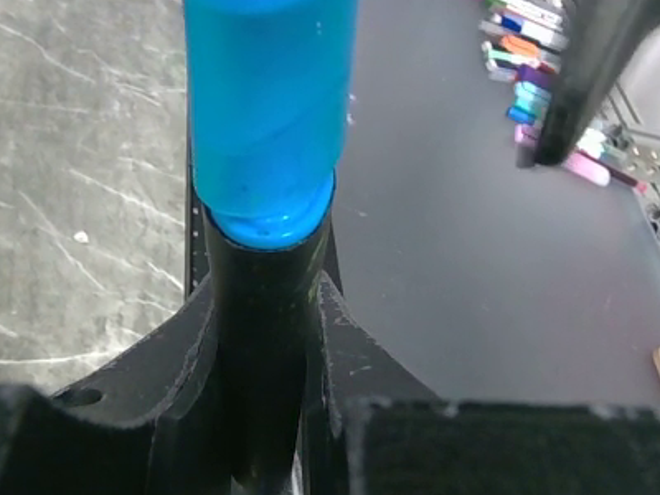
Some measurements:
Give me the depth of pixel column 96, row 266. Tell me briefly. Pixel column 96, row 266 is at a depth of 43.3 cm.
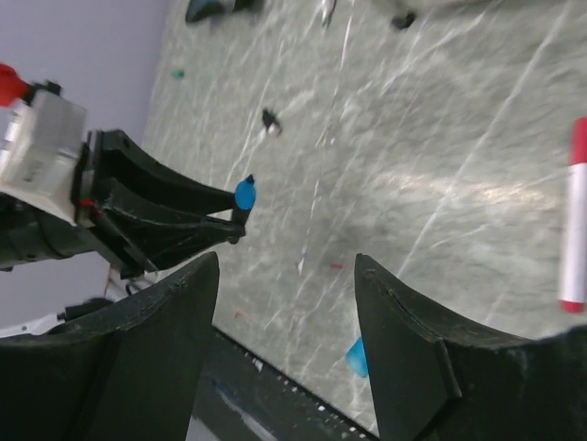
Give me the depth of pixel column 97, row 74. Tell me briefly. Pixel column 97, row 74 is at a depth of 71.5 cm.
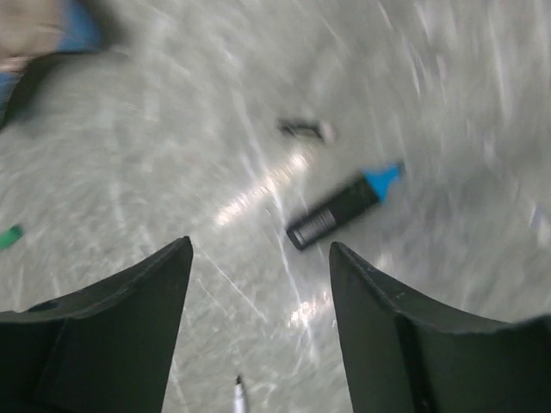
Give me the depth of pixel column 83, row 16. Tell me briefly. Pixel column 83, row 16 is at a depth of 25.1 cm.
